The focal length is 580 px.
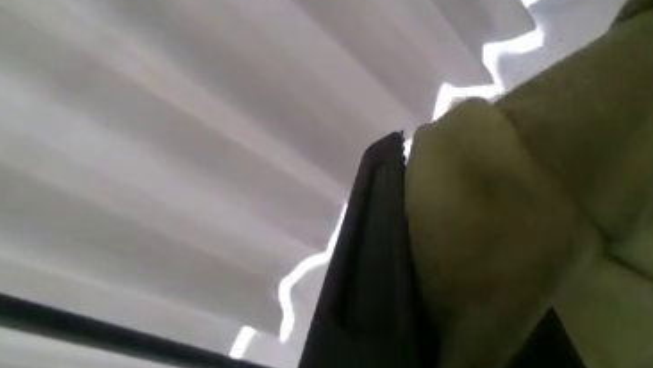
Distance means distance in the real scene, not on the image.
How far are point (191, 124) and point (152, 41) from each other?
0.18 metres

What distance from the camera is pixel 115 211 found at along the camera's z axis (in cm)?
112.3

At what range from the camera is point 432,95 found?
1442mm

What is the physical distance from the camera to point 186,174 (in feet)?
3.83

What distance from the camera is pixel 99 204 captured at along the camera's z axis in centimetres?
109.6

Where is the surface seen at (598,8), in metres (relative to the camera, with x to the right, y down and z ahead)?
(0.659, -0.426, 1.349)

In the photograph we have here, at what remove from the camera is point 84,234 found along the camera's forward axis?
110.8cm

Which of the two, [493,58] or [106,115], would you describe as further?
[493,58]

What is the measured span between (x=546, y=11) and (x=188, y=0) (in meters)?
0.92

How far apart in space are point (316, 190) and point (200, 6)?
542 mm

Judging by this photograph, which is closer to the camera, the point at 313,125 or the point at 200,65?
the point at 200,65

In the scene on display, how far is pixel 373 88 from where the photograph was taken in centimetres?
131.6

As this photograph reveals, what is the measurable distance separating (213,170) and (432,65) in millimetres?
589

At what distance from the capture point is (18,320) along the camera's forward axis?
1.387 ft

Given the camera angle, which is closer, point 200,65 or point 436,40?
point 200,65

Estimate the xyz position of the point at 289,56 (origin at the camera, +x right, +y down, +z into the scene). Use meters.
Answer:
(-0.070, -0.255, 1.154)

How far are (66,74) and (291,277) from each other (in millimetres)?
770

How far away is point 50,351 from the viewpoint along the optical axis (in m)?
1.21

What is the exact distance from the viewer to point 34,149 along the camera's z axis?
0.97 metres

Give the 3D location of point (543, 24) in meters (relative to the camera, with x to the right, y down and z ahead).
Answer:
(0.547, -0.403, 1.416)

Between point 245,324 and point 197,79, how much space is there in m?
0.65
